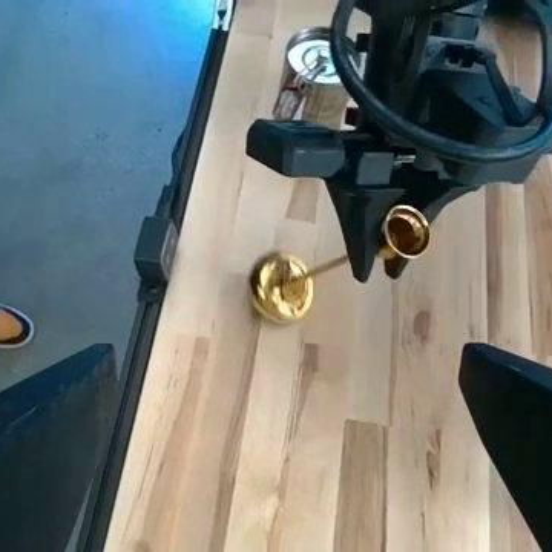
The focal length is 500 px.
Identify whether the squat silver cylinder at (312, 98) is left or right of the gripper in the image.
Right
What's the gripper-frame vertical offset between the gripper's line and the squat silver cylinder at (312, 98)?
Up by 1.9 in
